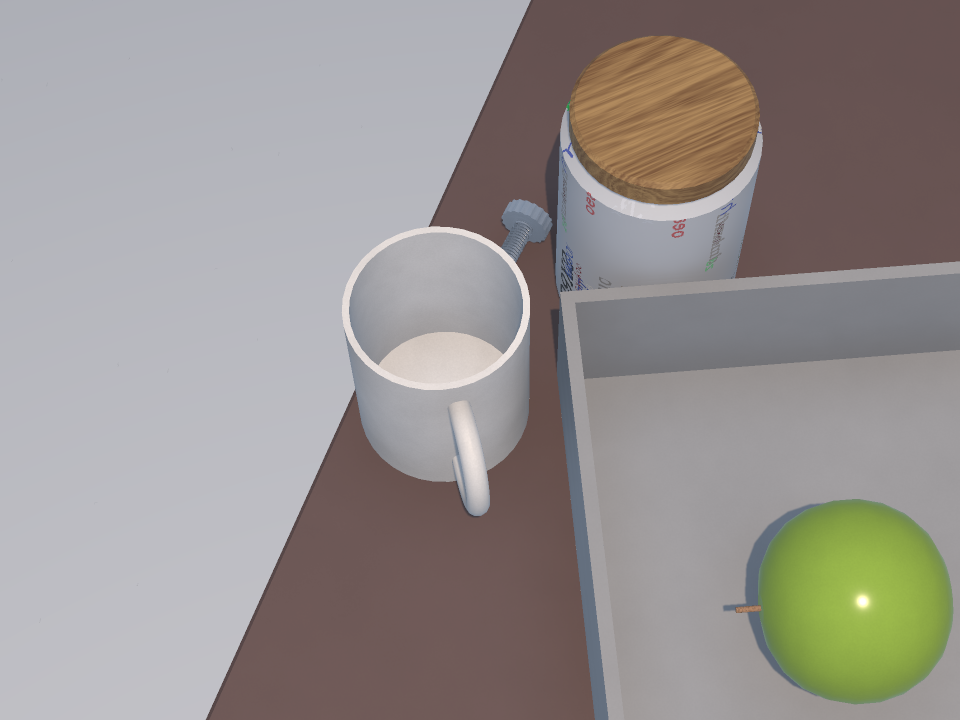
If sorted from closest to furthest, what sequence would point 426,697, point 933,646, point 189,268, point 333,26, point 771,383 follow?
point 933,646 → point 426,697 → point 771,383 → point 189,268 → point 333,26

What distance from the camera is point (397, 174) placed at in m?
1.61

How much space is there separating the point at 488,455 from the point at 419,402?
0.07 meters

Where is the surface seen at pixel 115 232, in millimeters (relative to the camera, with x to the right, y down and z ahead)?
(-339, -118, 1587)

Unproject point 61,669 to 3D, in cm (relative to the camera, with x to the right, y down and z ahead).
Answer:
(-34.0, 25.2, 138.9)

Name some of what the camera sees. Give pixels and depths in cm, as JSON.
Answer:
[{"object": "jar", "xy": [656, 166], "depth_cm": 68.9}]

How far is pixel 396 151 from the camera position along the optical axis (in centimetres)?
162.3

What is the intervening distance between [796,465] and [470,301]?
0.17 m

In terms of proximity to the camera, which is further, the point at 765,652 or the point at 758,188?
the point at 758,188

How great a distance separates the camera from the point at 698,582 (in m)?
0.75

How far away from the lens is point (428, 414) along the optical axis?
2.352 ft

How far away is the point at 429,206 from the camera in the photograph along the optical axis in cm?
159.3

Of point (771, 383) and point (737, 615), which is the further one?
point (771, 383)

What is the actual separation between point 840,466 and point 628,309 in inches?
4.92

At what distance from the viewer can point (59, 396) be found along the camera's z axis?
1.51 m

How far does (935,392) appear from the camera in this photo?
79.0cm

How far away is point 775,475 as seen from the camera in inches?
30.41

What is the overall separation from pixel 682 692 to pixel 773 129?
300 mm
